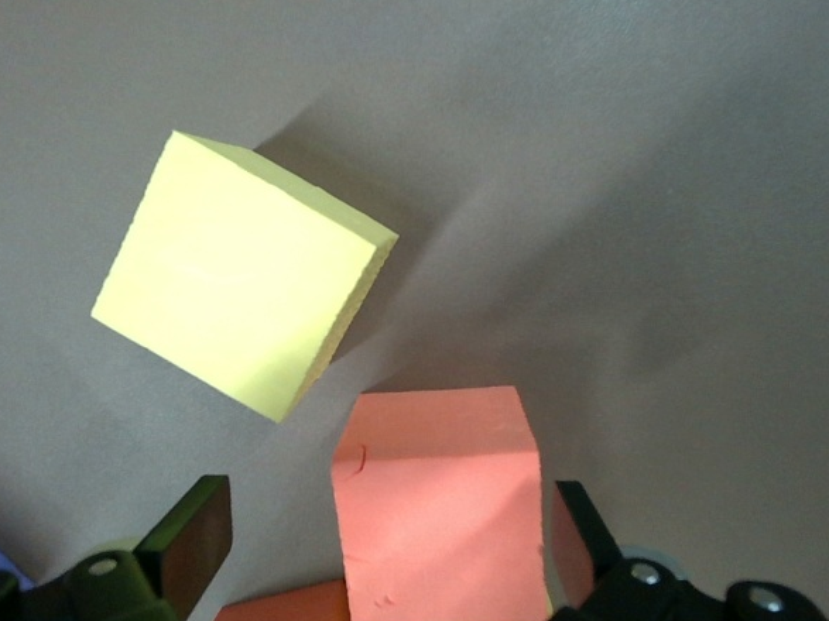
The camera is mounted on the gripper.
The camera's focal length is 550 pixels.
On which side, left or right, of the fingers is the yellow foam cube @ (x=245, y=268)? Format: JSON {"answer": "left"}
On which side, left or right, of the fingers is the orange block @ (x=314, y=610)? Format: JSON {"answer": "left"}
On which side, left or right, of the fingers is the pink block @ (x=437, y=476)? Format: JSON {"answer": "right"}
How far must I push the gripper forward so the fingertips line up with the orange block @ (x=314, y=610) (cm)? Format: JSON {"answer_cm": 5.3}
